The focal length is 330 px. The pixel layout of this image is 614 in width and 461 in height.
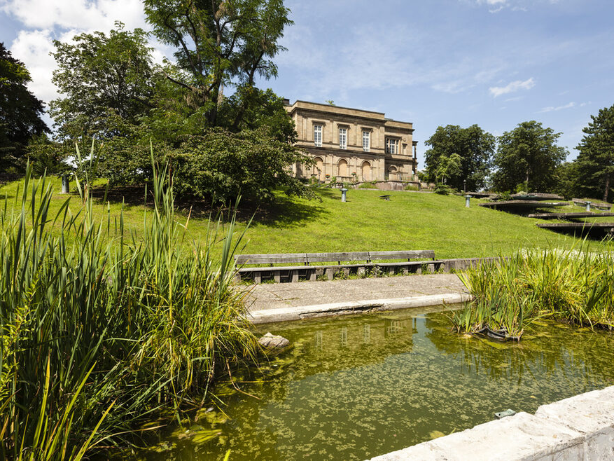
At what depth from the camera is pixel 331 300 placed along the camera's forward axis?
6176mm

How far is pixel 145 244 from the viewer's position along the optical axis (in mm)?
2857

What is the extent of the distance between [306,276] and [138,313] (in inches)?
226

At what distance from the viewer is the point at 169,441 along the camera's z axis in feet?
8.00

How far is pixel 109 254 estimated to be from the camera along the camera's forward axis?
2.35 m

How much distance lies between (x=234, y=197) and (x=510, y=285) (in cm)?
1241

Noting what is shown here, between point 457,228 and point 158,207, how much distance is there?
18.8m

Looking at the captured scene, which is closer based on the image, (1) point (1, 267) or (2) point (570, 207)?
(1) point (1, 267)

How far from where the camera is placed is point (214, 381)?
3211 mm

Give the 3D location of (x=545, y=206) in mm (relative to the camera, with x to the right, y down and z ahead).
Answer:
(19281, -1961, 26916)

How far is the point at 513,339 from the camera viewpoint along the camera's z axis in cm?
448

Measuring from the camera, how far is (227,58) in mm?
19334

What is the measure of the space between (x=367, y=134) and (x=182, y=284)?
1969 inches

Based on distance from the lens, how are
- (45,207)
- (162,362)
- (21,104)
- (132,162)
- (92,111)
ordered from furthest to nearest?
(21,104), (92,111), (132,162), (162,362), (45,207)

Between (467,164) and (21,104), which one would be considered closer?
(21,104)

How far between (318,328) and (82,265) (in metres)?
3.51

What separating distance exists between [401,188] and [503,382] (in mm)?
32668

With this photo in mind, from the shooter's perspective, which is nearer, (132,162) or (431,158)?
(132,162)

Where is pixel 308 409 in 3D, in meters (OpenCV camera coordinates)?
(0.01, 1.53, 2.87)

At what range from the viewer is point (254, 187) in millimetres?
14637

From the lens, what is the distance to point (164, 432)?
2.53 metres

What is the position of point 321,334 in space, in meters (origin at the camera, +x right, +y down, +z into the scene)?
(0.20, 1.47, 4.72)

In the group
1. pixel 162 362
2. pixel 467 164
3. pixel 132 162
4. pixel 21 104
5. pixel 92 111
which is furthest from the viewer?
pixel 467 164
